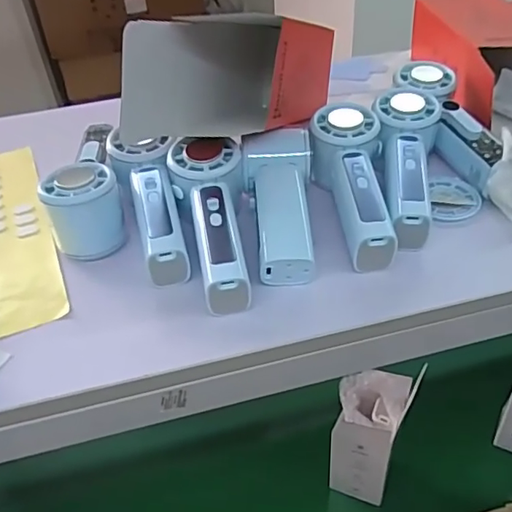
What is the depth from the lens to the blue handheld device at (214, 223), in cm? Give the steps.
Opposite edges: (202, 137), (215, 315)
Actual size across the view ≈ 13.5 cm
Size in the image = √((215 − 202)² + (315 − 137)²) = 178 px
Focal length ≈ 540 px
Distance from the camera = focal length × actual size ÷ size in the image = 540 × 13.5 ÷ 178 = 41.0 cm
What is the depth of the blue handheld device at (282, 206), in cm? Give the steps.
Opposite edges: (275, 130), (283, 285)
Actual size across the view ≈ 12.3 cm
Size in the image = √((283 − 275)² + (285 − 130)²) = 155 px
Distance from the camera = focal length × actual size ÷ size in the image = 540 × 12.3 ÷ 155 = 42.9 cm
